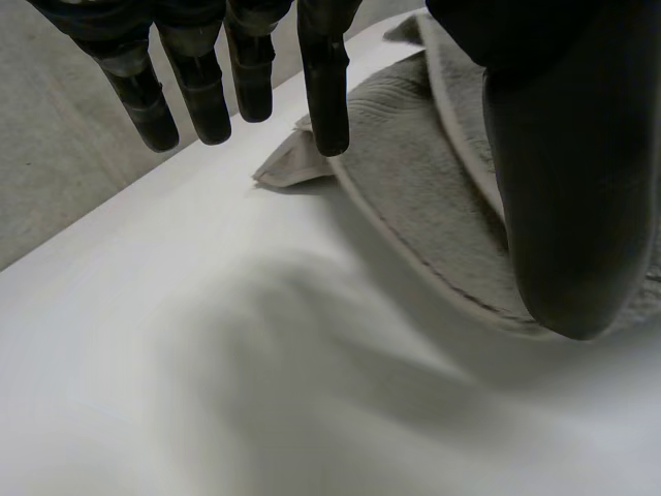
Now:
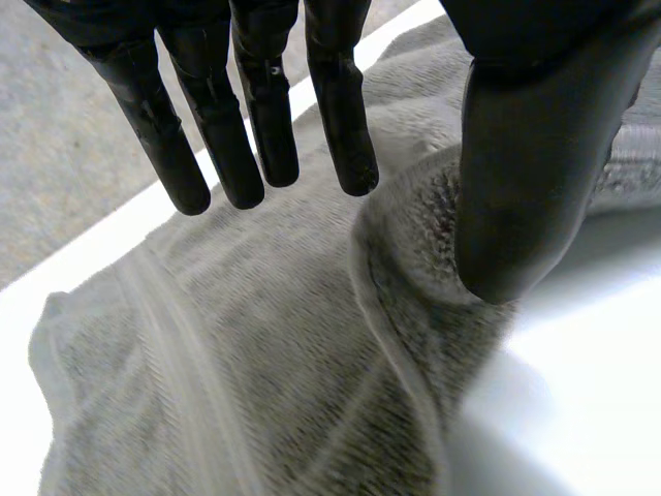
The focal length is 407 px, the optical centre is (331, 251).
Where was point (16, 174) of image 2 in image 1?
out of view
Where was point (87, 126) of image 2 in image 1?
out of view
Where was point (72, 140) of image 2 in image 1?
out of view
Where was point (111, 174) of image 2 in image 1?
out of view
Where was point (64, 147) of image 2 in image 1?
out of view
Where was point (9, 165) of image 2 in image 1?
out of view
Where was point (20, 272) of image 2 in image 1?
out of view
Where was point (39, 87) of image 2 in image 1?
out of view
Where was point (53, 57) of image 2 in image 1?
out of view
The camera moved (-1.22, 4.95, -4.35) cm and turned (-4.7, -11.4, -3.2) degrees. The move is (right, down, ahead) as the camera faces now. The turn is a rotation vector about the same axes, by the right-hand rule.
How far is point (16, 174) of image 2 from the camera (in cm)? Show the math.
Same point in image 1: out of view, so can't triangulate
Estimated depth ≈ 52.9 cm
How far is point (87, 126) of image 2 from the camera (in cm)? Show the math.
Same point in image 1: out of view, so can't triangulate
Estimated depth ≈ 55.7 cm
